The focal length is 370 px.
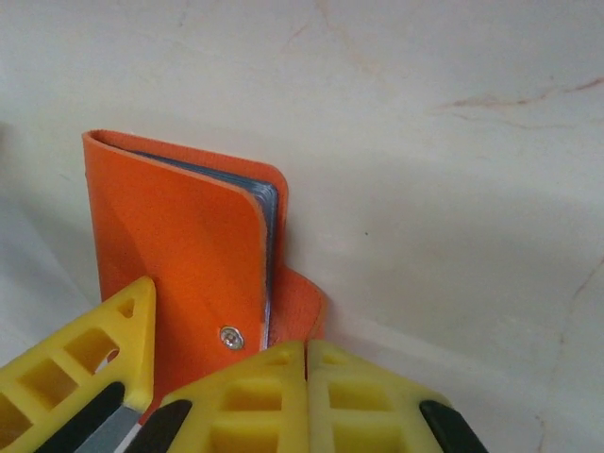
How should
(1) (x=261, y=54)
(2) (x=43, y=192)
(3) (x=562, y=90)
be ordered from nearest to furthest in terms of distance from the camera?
(3) (x=562, y=90)
(1) (x=261, y=54)
(2) (x=43, y=192)

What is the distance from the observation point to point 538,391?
9.1 cm

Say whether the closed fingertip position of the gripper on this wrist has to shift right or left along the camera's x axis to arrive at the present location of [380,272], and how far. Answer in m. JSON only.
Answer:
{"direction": "right", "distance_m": 0.020}

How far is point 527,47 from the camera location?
0.231ft

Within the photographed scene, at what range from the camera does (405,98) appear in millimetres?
82

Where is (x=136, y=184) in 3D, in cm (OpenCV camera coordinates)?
(-4.9, -1.3, 11.0)

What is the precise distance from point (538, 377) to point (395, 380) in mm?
45

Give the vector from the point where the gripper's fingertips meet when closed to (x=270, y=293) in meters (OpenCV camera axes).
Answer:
(-0.010, -0.014, 0.014)

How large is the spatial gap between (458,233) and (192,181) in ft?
0.23

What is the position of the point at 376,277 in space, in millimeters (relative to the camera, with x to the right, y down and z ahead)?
(20, 14, 100)

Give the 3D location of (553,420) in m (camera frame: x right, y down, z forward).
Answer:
(0.064, 0.049, 0.092)

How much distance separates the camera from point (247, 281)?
0.336ft

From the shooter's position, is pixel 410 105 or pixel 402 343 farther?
pixel 402 343

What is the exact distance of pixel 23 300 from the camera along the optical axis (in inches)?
7.53

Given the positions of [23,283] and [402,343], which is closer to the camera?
[402,343]

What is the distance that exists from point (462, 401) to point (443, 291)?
0.03m

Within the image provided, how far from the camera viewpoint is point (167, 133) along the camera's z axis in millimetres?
114

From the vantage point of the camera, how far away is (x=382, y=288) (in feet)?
0.33

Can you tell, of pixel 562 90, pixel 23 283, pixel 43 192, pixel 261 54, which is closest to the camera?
pixel 562 90

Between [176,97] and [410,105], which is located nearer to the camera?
[410,105]

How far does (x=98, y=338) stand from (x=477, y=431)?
0.354ft

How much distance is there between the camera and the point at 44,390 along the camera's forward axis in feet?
0.29

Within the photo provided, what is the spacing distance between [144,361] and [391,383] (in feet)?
0.22

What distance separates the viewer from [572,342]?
0.08 m

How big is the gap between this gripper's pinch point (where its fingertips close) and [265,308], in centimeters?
1.9

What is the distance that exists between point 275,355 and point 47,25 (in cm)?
12.8

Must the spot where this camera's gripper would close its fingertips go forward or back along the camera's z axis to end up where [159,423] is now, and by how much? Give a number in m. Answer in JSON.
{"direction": "back", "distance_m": 0.036}
